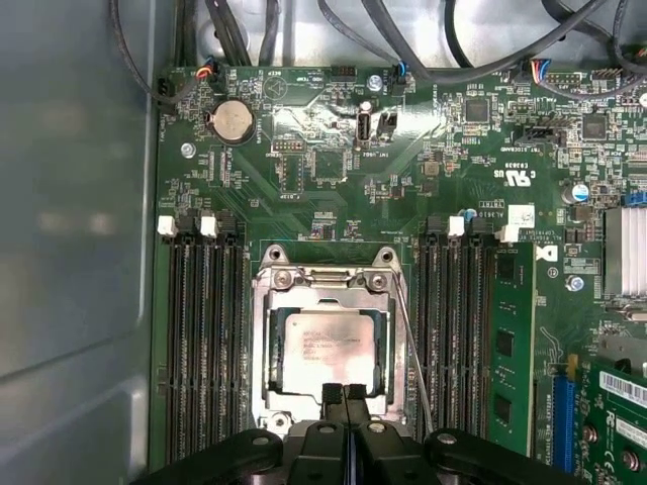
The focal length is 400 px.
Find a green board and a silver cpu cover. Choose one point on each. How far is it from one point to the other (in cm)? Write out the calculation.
Green board: at (297, 187), depth ≈ 20.3 cm
Silver cpu cover: at (329, 323), depth ≈ 19.2 cm
Offset in the image plane ≈ 6.9 cm
Depth offset = 20.3 - 19.2 = 1.1 cm
Total distance = sqrt(offset in the image plane^2 + depth offset^2) = sqrt(6.9^2 + 1.1^2) = 7.0 cm
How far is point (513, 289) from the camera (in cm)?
17.5
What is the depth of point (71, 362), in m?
0.146
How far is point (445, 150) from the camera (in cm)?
20.1
